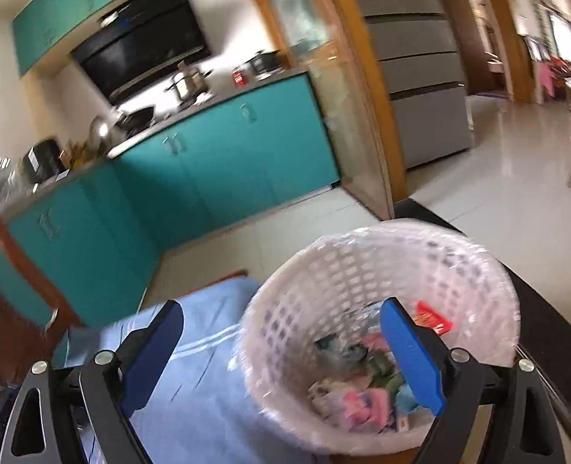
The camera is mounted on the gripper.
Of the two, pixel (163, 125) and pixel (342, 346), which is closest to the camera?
Pixel (342, 346)
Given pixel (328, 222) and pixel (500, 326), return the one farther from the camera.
Pixel (328, 222)
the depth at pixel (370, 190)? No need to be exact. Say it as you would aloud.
One hundred twenty-two centimetres
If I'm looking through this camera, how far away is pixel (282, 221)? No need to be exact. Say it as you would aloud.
One hundred fifty-one centimetres
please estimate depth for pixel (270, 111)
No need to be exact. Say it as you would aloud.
One hundred thirty-seven centimetres
